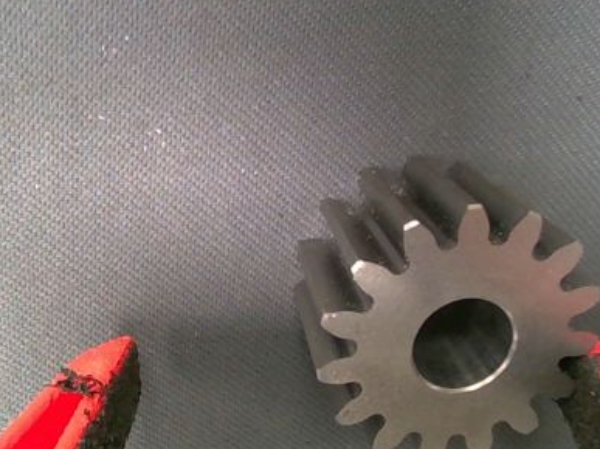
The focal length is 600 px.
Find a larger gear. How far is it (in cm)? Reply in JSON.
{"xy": [403, 290], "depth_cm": 8.0}
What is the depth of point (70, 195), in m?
0.096
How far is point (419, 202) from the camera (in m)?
0.093
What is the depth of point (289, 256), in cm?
10.5
